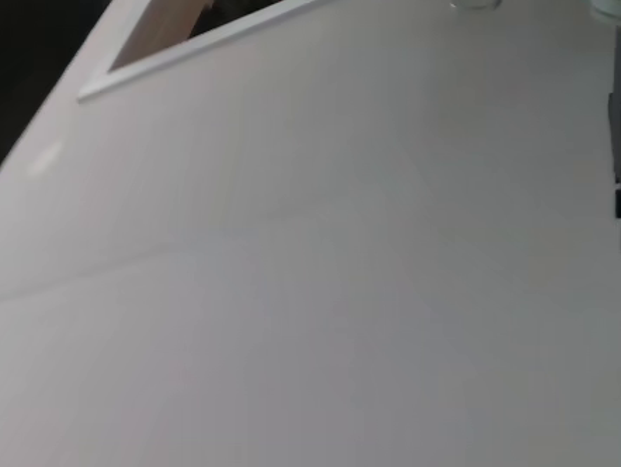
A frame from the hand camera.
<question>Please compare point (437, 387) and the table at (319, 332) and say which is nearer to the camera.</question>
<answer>point (437, 387)</answer>
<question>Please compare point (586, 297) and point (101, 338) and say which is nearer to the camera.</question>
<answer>point (586, 297)</answer>
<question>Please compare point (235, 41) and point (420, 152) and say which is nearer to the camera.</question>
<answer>point (420, 152)</answer>
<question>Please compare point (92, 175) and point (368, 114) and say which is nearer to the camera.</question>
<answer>point (368, 114)</answer>
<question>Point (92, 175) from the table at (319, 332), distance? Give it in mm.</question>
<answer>671 mm</answer>
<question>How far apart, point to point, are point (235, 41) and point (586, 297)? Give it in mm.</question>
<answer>928 mm</answer>
